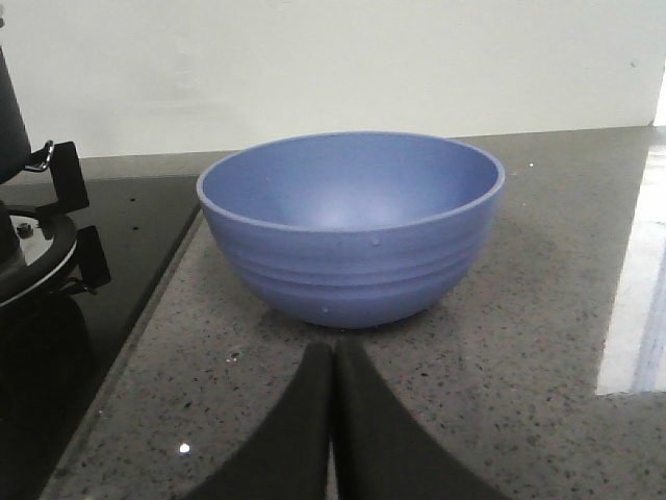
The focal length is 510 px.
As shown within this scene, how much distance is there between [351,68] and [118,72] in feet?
0.81

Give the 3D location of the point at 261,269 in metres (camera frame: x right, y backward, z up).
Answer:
(-0.032, -0.214, -0.013)

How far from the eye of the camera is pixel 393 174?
0.33 m

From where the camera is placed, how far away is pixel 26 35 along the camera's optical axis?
0.52 m

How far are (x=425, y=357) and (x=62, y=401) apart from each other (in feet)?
0.52

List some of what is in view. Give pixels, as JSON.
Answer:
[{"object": "blue bowl", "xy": [351, 223]}]

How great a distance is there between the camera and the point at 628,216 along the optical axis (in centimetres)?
37.2

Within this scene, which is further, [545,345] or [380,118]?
[380,118]

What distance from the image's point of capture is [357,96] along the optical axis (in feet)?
1.88

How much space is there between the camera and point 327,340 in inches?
9.91

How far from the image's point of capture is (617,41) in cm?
57.0

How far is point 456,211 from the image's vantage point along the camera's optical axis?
197 mm

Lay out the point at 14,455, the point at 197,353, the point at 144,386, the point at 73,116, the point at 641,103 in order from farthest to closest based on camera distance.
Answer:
the point at 641,103, the point at 73,116, the point at 197,353, the point at 144,386, the point at 14,455

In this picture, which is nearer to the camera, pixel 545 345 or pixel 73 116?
pixel 545 345

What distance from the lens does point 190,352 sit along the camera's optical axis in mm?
248

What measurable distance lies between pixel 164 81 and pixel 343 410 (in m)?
0.53

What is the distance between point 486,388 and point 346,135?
177mm

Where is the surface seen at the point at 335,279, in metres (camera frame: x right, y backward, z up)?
(-0.001, -0.203, -0.016)
